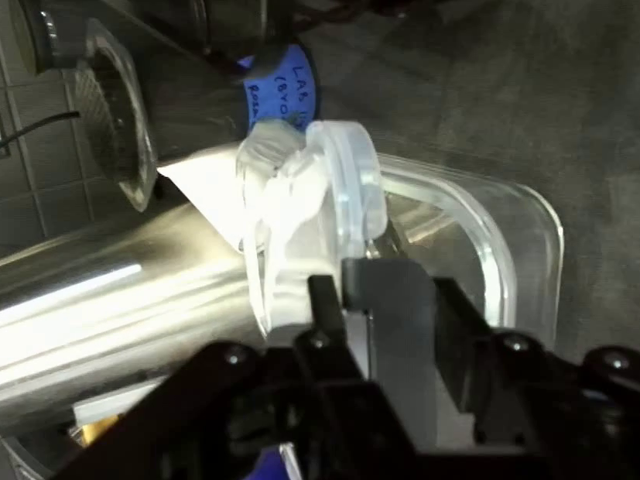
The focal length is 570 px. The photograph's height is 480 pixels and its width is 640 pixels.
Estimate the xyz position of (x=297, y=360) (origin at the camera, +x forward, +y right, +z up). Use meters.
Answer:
(0.120, -0.005, -0.026)

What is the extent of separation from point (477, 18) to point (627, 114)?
76 mm

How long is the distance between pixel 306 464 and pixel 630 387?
0.065 meters

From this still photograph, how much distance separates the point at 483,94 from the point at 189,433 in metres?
0.214

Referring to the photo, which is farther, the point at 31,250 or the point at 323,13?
the point at 31,250

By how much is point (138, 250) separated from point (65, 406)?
0.122m

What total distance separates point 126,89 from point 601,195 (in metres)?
0.222

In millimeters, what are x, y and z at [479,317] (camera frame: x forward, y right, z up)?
(143, 39, -19)

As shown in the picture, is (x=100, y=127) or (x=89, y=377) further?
(x=89, y=377)

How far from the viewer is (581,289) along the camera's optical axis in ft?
0.804

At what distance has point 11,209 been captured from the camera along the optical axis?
0.529 meters

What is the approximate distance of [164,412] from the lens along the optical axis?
0.097 meters

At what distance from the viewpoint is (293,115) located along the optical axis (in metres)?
0.350

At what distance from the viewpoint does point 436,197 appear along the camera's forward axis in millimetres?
214

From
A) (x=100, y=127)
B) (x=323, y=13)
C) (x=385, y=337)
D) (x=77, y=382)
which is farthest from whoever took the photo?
(x=77, y=382)

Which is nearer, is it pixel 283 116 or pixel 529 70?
pixel 529 70

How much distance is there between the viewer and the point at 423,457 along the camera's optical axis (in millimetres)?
87

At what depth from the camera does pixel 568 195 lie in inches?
9.39

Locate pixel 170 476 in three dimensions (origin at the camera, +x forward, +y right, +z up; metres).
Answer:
(0.087, -0.023, -0.037)

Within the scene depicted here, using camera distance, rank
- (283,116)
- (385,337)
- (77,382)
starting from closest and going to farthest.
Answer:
(385,337)
(283,116)
(77,382)

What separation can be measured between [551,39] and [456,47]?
47mm

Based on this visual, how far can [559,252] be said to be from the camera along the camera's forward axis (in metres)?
0.247

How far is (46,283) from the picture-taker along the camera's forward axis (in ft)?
1.286
